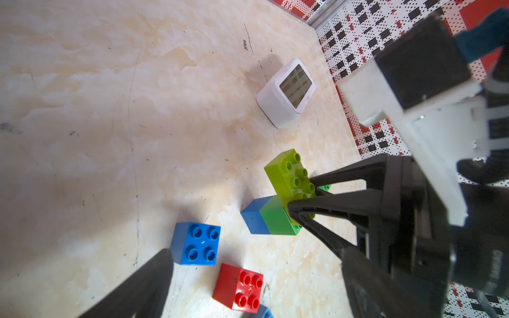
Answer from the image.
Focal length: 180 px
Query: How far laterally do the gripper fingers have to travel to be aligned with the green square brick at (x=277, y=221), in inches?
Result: 0.9 inches right or so.
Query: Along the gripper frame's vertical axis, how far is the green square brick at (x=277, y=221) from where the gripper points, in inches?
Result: The gripper should go 2.3 inches down.
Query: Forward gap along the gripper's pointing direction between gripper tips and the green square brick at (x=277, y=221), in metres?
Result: 0.083 metres ahead.
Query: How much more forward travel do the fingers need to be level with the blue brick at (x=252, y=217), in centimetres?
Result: Roughly 10.6 centimetres ahead of the tips.
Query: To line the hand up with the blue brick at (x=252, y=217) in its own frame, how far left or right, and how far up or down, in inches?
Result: You'd move 0.2 inches left and 3.0 inches down.
